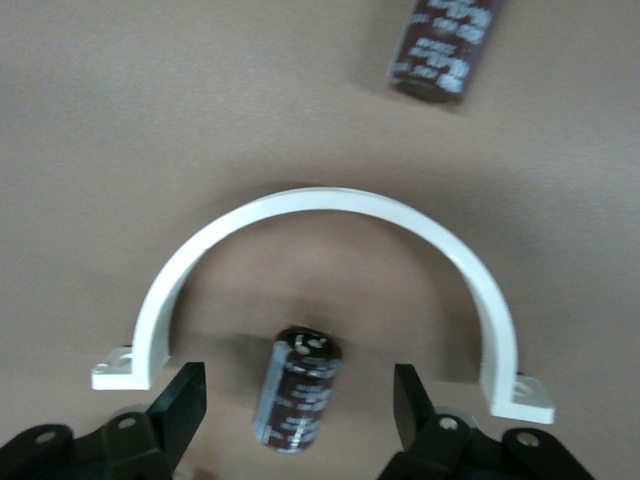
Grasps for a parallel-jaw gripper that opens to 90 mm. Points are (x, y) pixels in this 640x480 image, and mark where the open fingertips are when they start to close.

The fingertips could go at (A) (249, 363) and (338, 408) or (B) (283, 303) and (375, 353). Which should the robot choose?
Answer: A

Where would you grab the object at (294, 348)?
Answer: [[243, 364], [349, 395]]

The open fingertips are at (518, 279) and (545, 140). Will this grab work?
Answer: No

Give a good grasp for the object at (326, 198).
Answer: [[336, 232], [343, 160]]

